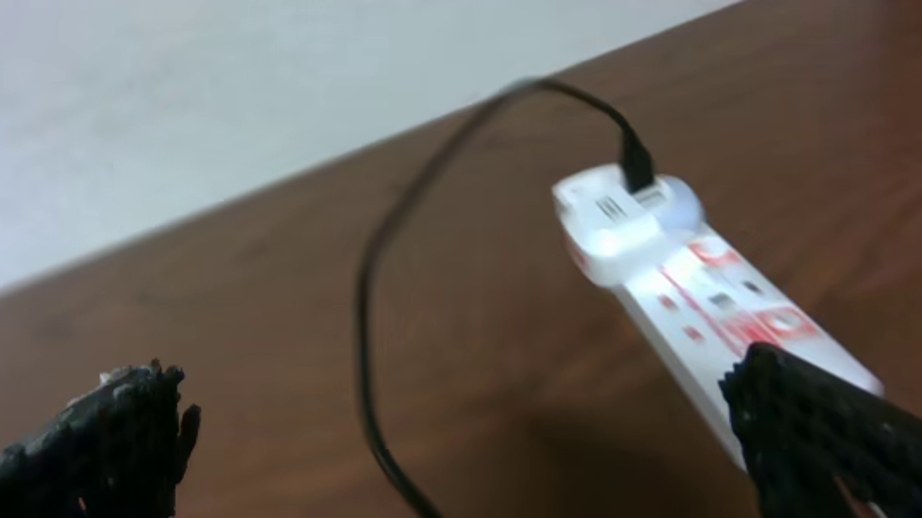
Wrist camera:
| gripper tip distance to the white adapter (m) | 0.22 |
